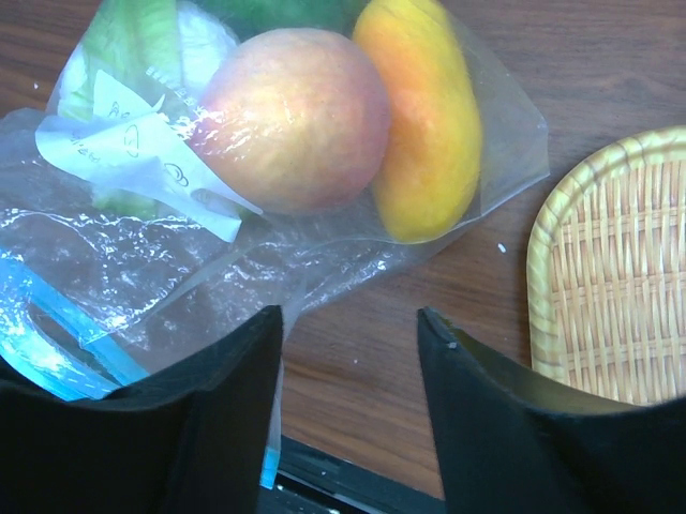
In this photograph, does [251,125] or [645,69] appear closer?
[251,125]

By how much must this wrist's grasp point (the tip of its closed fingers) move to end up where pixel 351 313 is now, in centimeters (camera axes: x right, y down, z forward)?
(0.1, 1.3, 11.2)

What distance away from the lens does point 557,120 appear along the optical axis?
213 millimetres

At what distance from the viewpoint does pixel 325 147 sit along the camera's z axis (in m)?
0.15

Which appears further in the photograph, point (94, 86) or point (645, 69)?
point (645, 69)

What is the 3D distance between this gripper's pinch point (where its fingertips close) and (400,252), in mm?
105

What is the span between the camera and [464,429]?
9.0 centimetres

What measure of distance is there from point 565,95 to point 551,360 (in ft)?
0.43

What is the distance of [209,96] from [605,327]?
0.21 m

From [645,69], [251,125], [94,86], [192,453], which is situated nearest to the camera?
[192,453]

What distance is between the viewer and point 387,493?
10.76 inches

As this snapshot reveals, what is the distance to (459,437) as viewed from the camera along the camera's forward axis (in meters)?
0.09

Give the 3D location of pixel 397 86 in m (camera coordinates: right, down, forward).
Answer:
(0.018, -0.072, 0.170)

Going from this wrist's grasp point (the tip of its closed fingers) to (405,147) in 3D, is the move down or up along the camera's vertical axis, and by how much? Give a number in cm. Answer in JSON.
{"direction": "up", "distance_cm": 6.7}

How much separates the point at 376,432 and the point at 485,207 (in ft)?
0.51

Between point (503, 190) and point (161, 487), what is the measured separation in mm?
209

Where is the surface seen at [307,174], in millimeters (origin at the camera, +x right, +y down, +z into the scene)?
(-16, -32, 150)

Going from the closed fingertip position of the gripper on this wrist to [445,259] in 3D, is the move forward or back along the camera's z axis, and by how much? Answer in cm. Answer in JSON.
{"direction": "forward", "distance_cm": 9.0}

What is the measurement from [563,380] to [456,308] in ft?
0.21

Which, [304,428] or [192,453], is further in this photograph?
[304,428]

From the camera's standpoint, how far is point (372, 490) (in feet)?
0.91

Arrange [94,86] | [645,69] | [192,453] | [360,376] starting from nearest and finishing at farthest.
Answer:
[192,453]
[94,86]
[645,69]
[360,376]

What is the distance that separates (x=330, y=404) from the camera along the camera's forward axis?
0.28 metres

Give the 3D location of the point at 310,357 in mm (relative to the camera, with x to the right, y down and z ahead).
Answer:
(-27, 61, 275)

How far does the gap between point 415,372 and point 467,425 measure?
170 mm

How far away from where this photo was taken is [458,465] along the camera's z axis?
0.313 feet

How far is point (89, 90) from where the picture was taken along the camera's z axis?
177mm
